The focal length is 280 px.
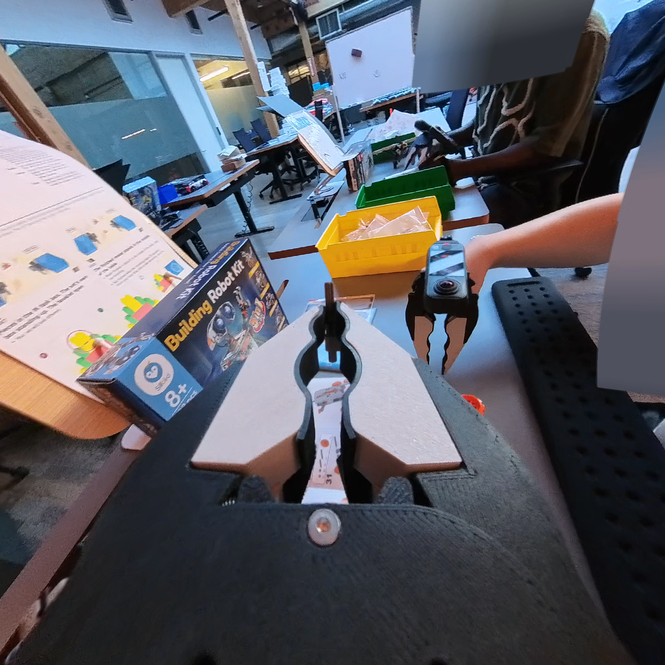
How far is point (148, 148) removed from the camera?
15.196ft

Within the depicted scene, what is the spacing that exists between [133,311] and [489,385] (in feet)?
1.783

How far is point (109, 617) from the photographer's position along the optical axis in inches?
1.60

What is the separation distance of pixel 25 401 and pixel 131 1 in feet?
23.853

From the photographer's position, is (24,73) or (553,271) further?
(24,73)

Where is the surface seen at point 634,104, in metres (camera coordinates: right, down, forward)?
(0.949, -0.717, 0.877)

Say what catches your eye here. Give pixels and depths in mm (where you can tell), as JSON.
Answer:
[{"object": "green bin", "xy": [406, 191]}, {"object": "black perforated panel", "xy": [575, 396], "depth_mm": 347}, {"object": "instruction booklet", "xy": [325, 450], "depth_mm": 396}, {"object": "thin dark axle rod", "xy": [329, 336], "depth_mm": 135}, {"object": "blue kit box", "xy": [187, 345], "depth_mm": 358}, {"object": "grey table", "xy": [486, 367], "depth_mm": 434}]

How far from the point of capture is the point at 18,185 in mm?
362

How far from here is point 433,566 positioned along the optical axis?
0.045m

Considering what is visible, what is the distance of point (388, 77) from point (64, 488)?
4429 mm

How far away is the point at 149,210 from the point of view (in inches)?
83.09

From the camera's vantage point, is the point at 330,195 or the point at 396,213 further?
the point at 330,195

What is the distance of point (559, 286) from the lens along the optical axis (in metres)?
1.497

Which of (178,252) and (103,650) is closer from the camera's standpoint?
(103,650)

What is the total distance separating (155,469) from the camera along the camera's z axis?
0.063 meters

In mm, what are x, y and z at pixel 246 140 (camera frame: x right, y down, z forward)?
(-1404, -3114, 4533)

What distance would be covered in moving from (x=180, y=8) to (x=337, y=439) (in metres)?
7.972

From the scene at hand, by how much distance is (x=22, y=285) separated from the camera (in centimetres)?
32.6
